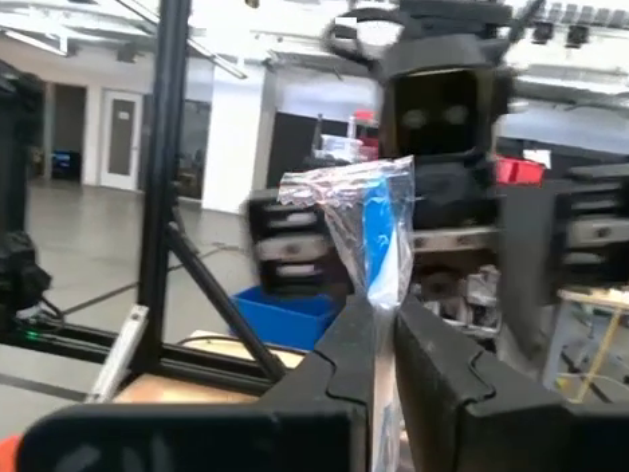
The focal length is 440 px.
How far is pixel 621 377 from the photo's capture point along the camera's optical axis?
9.412ft

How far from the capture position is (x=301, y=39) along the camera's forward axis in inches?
189.30

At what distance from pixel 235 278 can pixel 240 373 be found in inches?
125.07

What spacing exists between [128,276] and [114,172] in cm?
223.4

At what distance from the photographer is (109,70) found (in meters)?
5.173

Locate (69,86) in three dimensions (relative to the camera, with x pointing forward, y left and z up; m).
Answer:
(5.277, 2.918, 1.784)

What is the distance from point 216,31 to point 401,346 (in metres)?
5.402

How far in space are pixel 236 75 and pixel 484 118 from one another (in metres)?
5.410

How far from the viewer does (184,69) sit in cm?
61.2

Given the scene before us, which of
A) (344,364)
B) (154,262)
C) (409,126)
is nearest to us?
(344,364)

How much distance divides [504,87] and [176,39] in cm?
52.3

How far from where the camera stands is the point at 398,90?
192 millimetres

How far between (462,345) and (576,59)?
17.188 ft

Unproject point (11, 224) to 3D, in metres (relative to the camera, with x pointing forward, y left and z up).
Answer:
(0.655, 0.445, 0.017)

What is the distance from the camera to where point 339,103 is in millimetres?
5012

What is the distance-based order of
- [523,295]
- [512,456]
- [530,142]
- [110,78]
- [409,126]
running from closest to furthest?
[512,456] → [523,295] → [409,126] → [530,142] → [110,78]

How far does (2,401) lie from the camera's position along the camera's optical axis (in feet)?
6.205

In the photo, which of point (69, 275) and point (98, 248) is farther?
point (98, 248)

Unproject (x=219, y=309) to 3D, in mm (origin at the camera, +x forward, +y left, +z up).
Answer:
(639, 138, -107)

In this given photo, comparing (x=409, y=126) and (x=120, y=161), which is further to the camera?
(x=120, y=161)

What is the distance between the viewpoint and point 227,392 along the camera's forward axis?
2.131 ft

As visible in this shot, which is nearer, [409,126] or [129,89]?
[409,126]

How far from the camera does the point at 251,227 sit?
0.689 ft
